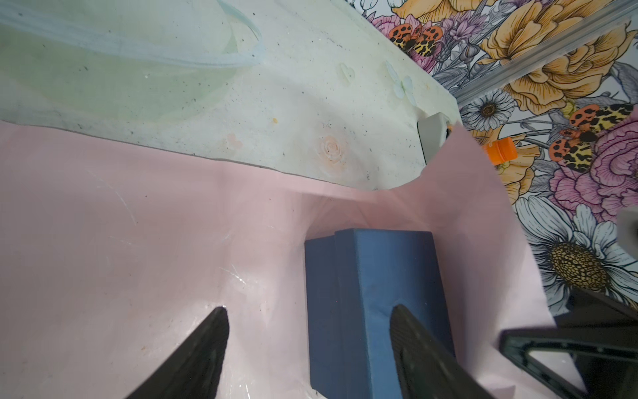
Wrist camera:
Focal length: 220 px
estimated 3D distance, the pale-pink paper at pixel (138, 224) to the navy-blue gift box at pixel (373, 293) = 184 millimetres
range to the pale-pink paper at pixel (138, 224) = 162 millimetres
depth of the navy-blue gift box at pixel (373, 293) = 179 millimetres
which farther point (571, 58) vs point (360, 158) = point (571, 58)
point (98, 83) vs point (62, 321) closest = point (62, 321)
